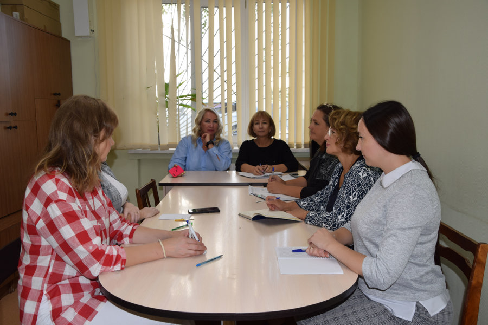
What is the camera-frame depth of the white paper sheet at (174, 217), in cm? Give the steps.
Opposite edges: (159, 216), (190, 216)
True size parallel to the image plane ~ 17.5 cm
Size in pixels = 190 - 159 = 31 px
Focal length ~ 370 px
Distance from the camera = focal length * true size / size in pixels = 370 * 17.5 / 31 = 208.9 cm
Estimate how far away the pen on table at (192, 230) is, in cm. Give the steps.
Opposite edges: (187, 219), (199, 241)
True size parallel to the image plane ~ 10.3 cm
Size in pixels = sqrt((199 - 187)**2 + (241 - 219)**2) = 25 px
Distance from the camera = focal length * true size / size in pixels = 370 * 10.3 / 25 = 152.4 cm
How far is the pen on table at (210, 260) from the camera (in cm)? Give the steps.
Opposite edges: (195, 266), (222, 255)
True size parallel to the image plane ~ 11.2 cm
Size in pixels = sqrt((222 - 195)**2 + (266 - 255)**2) = 29 px
Distance from the camera = focal length * true size / size in pixels = 370 * 11.2 / 29 = 142.9 cm
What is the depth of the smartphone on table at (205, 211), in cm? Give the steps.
Opposite edges: (187, 211), (220, 209)
True size parallel to the image plane ~ 19.0 cm
Size in pixels = sqrt((220 - 187)**2 + (211 - 209)**2) = 33 px
Distance from the camera = focal length * true size / size in pixels = 370 * 19.0 / 33 = 213.0 cm
